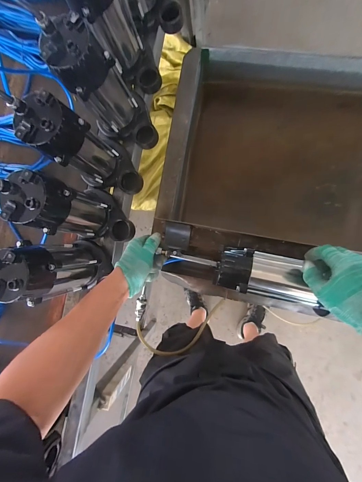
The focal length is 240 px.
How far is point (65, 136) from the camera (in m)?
0.412
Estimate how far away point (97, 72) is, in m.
0.407
